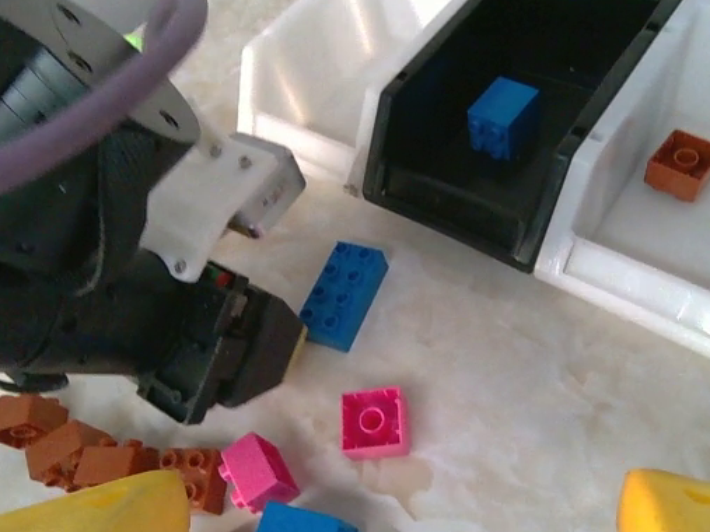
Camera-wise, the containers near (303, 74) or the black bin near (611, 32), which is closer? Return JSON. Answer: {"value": "black bin"}
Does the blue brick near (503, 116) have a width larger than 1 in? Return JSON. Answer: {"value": true}
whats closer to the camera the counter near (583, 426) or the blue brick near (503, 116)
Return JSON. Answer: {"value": "counter"}
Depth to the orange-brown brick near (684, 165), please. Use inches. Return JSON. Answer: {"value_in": 12.4}
